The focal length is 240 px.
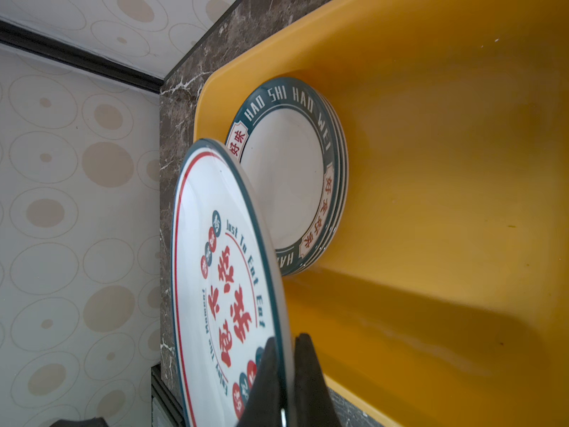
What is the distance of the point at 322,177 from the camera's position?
209mm

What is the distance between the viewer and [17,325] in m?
0.502

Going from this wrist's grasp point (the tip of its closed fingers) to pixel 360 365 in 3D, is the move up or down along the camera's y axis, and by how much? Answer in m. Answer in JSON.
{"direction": "down", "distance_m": 0.055}

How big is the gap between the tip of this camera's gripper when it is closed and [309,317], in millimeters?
149

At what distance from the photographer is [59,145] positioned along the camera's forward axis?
54.7 cm

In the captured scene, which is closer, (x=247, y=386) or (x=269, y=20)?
(x=247, y=386)

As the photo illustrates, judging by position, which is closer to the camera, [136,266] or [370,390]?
[370,390]

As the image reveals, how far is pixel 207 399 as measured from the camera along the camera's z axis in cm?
18.4

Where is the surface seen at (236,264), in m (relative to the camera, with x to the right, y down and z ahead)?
(-0.028, 0.029, 0.144)

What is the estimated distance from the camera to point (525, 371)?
13.7cm

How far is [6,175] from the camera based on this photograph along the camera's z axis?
1.617ft

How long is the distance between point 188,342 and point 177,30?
1.787 feet

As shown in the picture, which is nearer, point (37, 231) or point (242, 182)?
point (242, 182)

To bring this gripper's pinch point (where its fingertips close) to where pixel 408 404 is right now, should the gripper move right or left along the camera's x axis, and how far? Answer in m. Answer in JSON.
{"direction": "right", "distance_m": 0.074}

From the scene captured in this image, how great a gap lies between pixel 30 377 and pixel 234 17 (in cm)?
77.2

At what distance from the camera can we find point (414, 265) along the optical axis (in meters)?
0.190

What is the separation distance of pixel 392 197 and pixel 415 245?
0.041 meters

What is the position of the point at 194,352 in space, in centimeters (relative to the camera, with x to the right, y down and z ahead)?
(-7.6, 11.1, 20.6)

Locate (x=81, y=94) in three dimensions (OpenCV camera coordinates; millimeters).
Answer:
(-476, -263, 573)

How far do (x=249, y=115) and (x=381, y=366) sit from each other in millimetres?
275

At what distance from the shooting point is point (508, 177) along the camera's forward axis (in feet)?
0.489

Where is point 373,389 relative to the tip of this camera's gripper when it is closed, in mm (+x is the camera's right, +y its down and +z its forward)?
(57, 57, 60)

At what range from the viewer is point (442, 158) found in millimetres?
175

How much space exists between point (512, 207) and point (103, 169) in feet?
2.466

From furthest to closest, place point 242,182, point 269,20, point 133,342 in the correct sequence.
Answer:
point 133,342, point 269,20, point 242,182

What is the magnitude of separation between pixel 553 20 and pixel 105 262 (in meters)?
0.789

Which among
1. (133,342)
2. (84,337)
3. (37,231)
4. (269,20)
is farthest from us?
(133,342)
